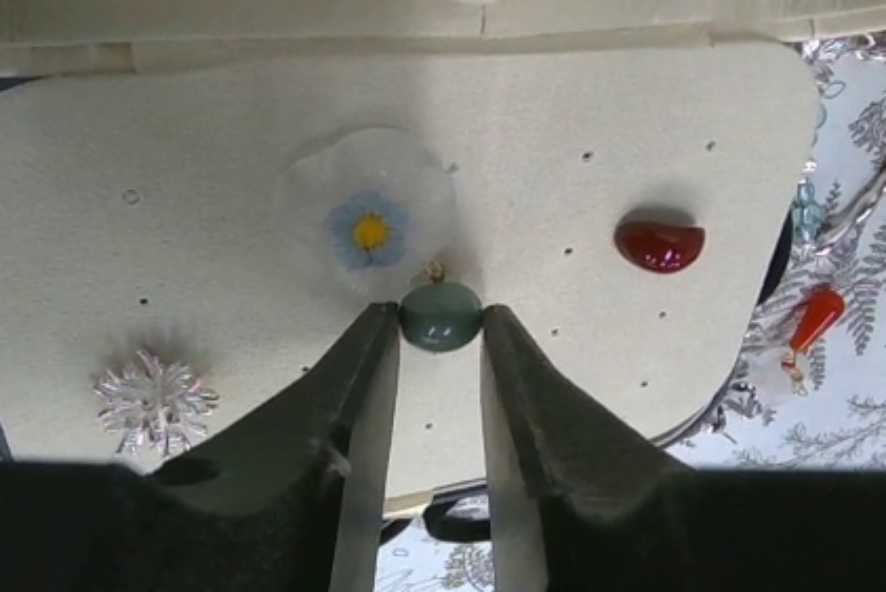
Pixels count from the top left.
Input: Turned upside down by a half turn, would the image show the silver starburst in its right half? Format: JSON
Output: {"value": "yes"}
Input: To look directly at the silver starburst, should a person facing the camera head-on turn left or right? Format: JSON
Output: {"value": "right"}
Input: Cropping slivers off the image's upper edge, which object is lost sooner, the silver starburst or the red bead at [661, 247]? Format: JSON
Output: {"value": "the red bead"}
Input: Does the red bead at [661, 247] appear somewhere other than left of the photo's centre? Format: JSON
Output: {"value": "yes"}
